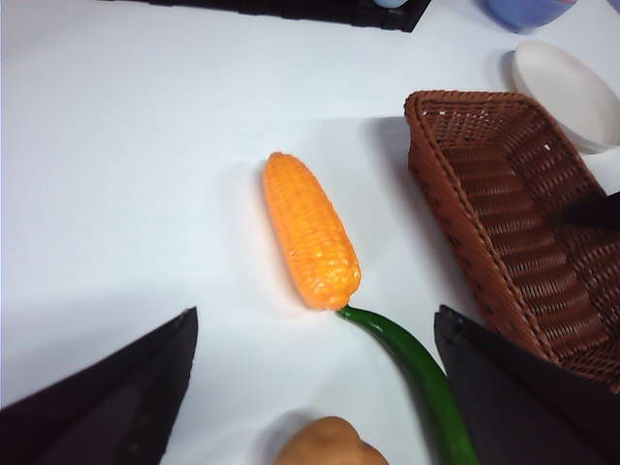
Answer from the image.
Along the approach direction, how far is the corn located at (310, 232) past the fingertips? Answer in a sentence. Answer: In the pointing direction, the distance still to close between the jaws and the corn located at (310, 232) is 17.5 cm.
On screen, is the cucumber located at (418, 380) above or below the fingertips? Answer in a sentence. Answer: The cucumber located at (418, 380) appears below the fingertips in the image.
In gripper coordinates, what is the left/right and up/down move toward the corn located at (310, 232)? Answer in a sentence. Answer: The alignment correction needed for the corn located at (310, 232) in the end effector's frame is 0.5 cm to the left and 3.6 cm down.
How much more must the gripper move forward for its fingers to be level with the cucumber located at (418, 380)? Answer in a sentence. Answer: Along the gripper's pointing direction, the cucumber located at (418, 380) lies ahead of the fingertips by 13.8 cm.
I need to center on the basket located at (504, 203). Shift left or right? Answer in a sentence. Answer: Compared with the jaws, the basket located at (504, 203) is off to the right.
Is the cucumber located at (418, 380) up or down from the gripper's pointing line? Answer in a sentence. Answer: In the tool frame, pointing straight at the cucumber located at (418, 380) requires the gripper to move down.
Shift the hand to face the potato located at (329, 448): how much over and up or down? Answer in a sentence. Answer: The lateral and vertical move bringing the gripper in line with the potato located at (329, 448) is 0.7 cm to the right and 11.4 cm down.
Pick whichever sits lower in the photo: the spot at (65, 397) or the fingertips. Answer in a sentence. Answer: The spot at (65, 397) is lower in the photo.
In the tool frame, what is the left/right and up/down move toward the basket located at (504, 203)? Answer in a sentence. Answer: In the tool frame, pointing the fingers straight at the basket located at (504, 203) calls for a shift of 18.7 cm to the right and 5.6 cm down.
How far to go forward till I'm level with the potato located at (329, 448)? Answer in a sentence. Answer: Measured along the approach axis, the fingertips are short of the potato located at (329, 448) by 6.2 cm.
